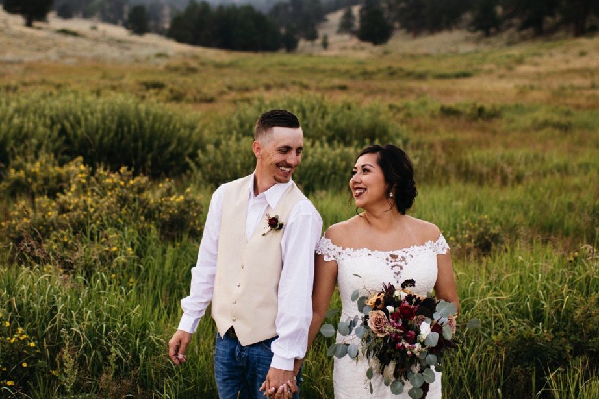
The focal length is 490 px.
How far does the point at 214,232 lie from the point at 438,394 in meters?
1.38

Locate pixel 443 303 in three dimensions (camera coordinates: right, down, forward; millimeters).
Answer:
(608, 439, 2102)

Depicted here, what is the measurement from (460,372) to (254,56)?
215 feet

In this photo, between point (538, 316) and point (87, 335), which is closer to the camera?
point (87, 335)

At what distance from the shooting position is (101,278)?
4.20 meters

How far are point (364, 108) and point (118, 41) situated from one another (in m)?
64.0

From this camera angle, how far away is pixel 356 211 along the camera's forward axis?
6130mm

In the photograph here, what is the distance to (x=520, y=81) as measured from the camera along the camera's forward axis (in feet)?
92.5

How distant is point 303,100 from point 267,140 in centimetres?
1000

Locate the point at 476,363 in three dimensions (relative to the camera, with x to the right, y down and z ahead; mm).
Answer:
(1182, 1097, 3333)

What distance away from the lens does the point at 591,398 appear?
3001 millimetres

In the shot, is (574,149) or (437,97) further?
(437,97)

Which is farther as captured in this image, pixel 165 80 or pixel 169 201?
pixel 165 80

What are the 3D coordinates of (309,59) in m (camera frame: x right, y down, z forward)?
(1.19, -17.11, 59.45)

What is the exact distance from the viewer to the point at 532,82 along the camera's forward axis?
90.2 ft

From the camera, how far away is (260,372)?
2.41 metres

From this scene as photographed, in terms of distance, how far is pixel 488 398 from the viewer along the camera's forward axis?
300 centimetres

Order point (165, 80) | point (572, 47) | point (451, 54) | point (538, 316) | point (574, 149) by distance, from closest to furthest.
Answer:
point (538, 316) → point (574, 149) → point (165, 80) → point (572, 47) → point (451, 54)

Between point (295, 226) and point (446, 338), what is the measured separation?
83cm

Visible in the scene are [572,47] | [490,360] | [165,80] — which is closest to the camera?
[490,360]

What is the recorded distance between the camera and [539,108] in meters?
17.0

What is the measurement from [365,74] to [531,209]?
32.8 metres

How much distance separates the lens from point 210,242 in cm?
263
